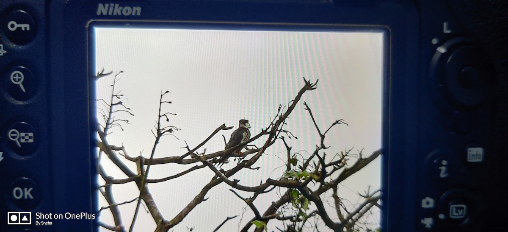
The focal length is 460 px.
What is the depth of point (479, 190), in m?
0.114
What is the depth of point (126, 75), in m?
0.106
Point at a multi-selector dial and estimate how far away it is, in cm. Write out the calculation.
Pixel: (462, 73)
Endpoints: (445, 42), (478, 105)
Apparent span = √((478 - 445)² + (105 - 42)²) = 71 px
Actual span ≈ 1.7 cm
Distance = focal length · actual span / apparent span = 460 · 1.7 / 71 = 11.0 cm
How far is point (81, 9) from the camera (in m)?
0.105
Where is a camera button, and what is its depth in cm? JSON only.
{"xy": [20, 27], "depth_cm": 10.3}
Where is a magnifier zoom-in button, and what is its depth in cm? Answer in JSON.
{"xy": [20, 83], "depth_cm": 10.3}
